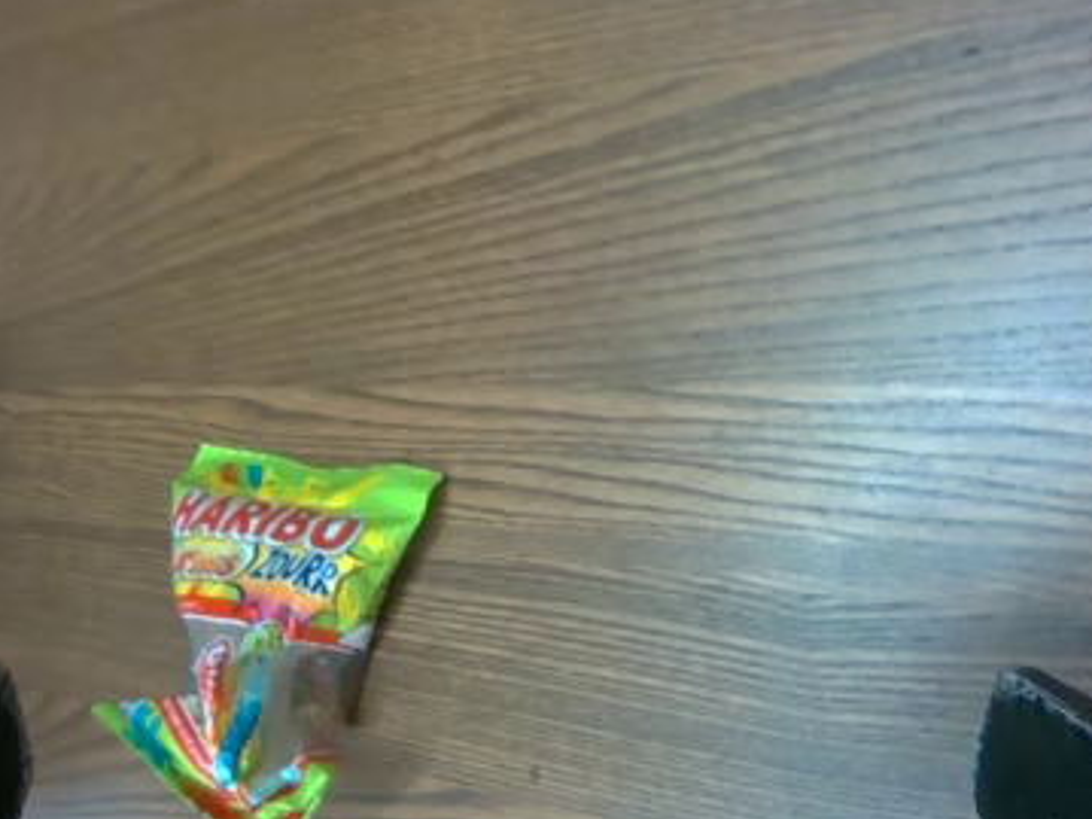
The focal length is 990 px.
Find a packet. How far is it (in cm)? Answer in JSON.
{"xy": [293, 531], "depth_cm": 40.8}
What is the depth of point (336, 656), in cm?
40.1
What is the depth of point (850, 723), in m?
0.332
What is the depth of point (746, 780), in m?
0.346
